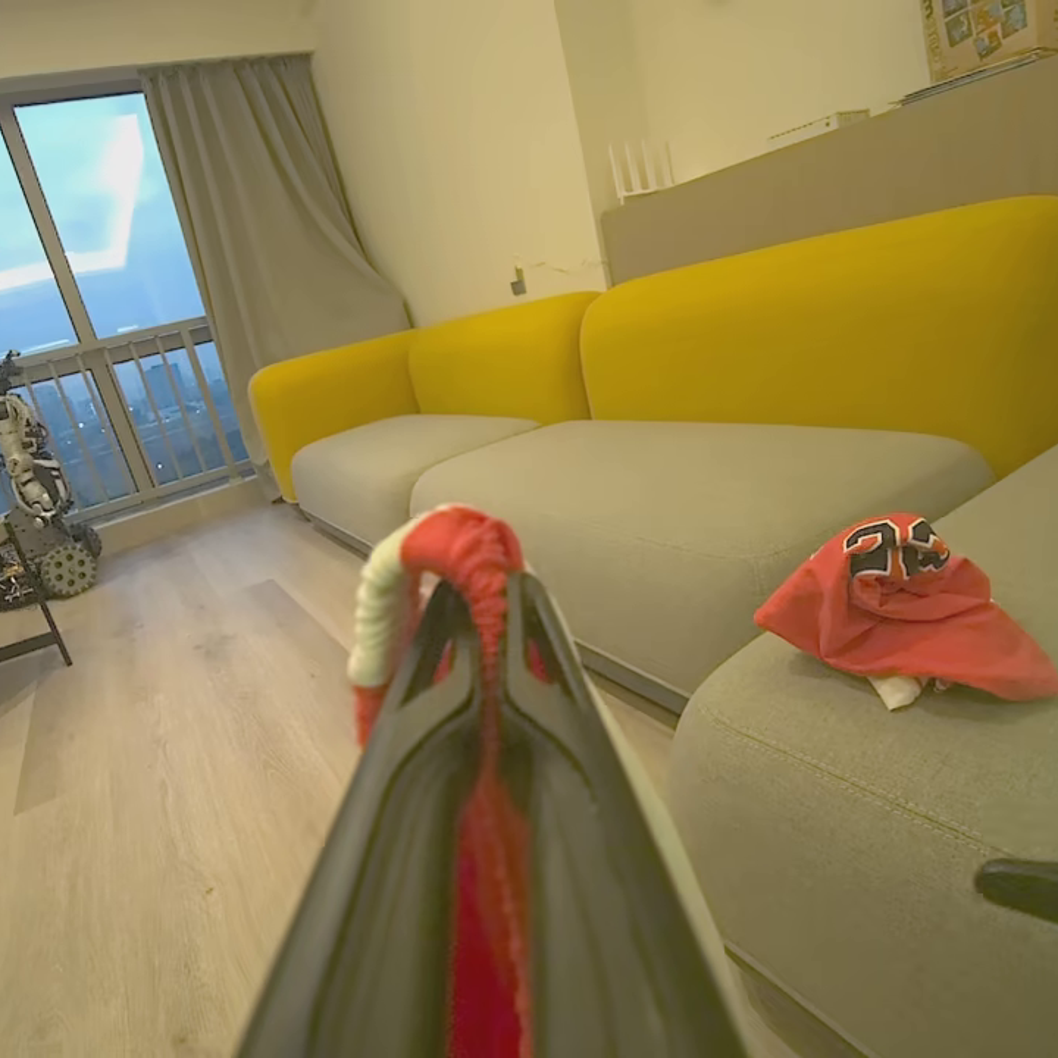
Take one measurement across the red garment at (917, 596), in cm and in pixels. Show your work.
Physical size ≈ 11.0 cm
Opposite edges: (904, 675), (929, 524)
Apparent size = √((929 - 904)² + (675 - 524)²) = 153 px
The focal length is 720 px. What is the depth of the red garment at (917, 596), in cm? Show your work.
Distance = focal length × physical size / apparent size = 720 × 11.0 / 153 = 51.8 cm
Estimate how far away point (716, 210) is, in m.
1.724
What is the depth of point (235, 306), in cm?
355.7
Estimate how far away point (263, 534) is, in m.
3.035
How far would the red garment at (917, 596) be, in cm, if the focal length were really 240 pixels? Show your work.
Distance = focal length × physical size / apparent size = 240 × 11.0 / 153 = 17.3 cm
